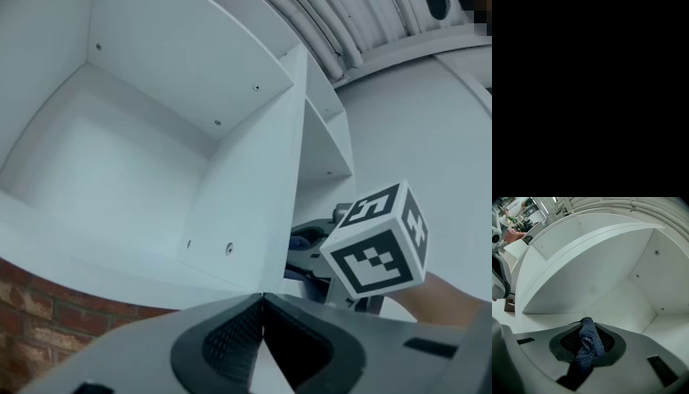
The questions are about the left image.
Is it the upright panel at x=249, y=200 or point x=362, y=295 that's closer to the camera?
point x=362, y=295
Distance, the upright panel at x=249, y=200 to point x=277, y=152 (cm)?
6.7
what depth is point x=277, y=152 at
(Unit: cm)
18.8
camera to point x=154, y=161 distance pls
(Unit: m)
0.309
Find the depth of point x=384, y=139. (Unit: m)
0.650
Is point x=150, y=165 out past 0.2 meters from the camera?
yes
